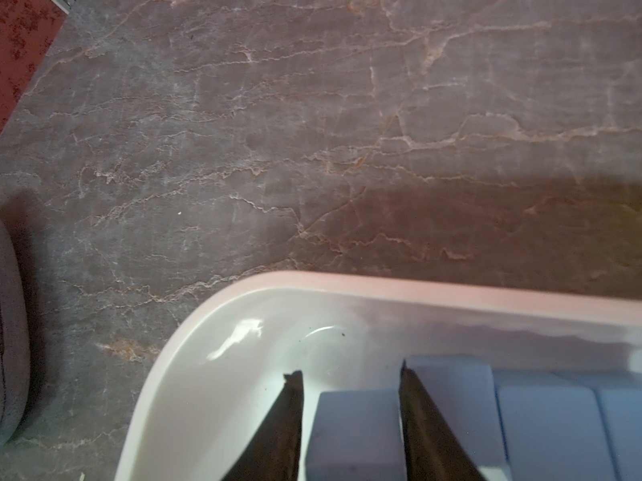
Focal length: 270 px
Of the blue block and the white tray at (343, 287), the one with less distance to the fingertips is the blue block.
